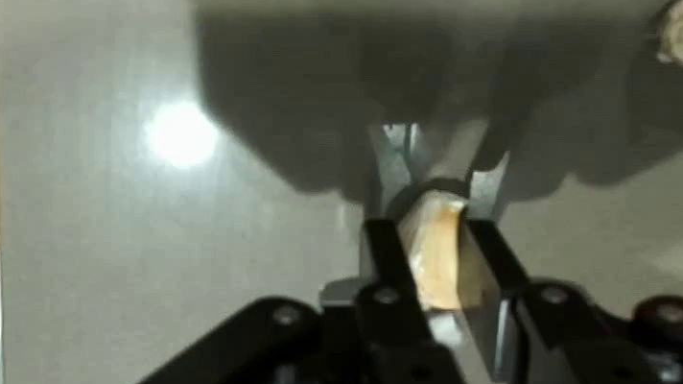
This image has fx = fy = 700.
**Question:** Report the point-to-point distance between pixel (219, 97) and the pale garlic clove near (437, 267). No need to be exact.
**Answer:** Roughly 66 millimeters in a straight line.

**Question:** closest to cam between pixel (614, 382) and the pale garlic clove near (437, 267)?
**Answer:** Should be pixel (614, 382).

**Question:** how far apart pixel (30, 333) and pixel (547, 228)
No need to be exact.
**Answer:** The distance is about 141 millimeters.

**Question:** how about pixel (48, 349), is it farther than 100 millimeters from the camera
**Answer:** yes

